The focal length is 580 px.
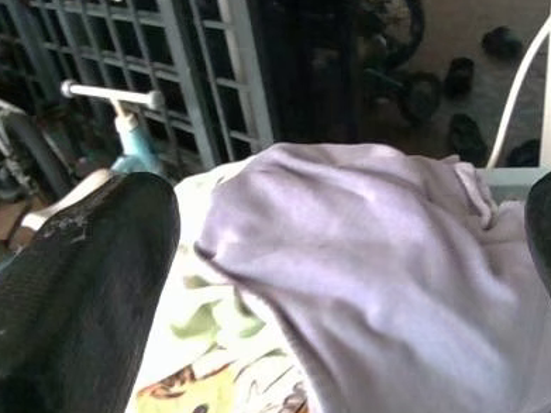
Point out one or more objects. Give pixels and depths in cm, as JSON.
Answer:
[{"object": "lilac cloth", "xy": [403, 285], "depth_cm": 25.4}]

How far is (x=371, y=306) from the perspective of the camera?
0.256 metres

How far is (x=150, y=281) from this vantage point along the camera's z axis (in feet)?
0.305

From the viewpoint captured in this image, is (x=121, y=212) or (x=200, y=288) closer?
(x=121, y=212)

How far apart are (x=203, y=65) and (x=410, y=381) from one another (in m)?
1.136

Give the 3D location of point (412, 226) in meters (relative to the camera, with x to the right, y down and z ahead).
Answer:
(0.067, 0.010, 0.276)

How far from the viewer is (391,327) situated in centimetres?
24.8

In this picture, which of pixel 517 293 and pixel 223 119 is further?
pixel 223 119

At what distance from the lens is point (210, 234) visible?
313 millimetres

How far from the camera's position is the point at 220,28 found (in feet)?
3.928

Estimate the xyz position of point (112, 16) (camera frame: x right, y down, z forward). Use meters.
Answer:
(-0.399, -0.467, 1.417)

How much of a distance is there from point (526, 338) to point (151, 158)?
1.246 m

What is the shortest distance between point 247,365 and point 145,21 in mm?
1191

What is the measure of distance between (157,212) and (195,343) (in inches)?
8.53

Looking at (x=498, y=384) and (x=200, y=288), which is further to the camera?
(x=200, y=288)

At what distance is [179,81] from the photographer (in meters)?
1.314

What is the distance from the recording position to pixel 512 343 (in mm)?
237

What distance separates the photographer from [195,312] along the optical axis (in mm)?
302
